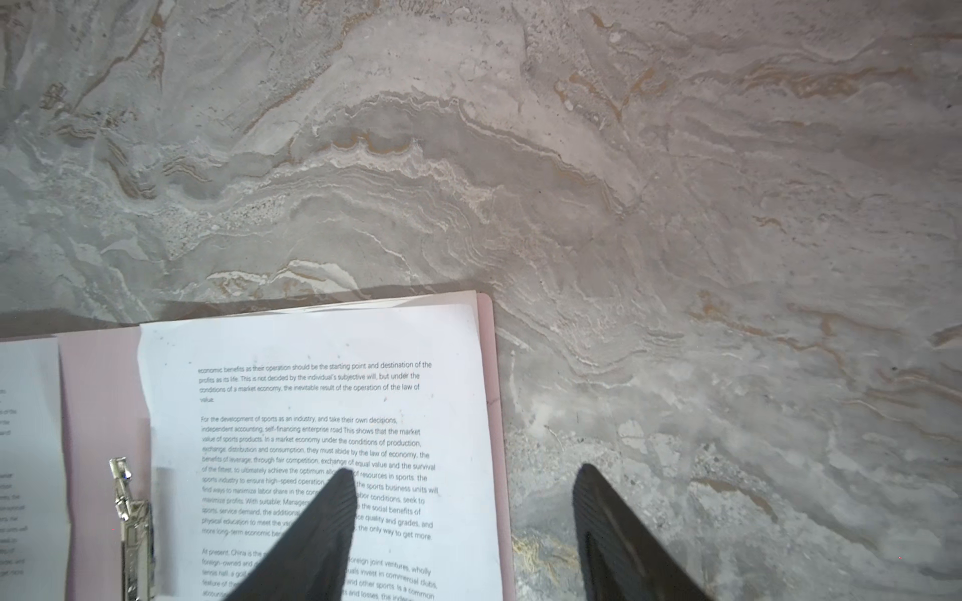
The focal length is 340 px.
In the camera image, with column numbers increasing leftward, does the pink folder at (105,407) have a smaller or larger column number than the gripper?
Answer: larger
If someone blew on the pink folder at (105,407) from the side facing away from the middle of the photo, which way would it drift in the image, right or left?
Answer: right
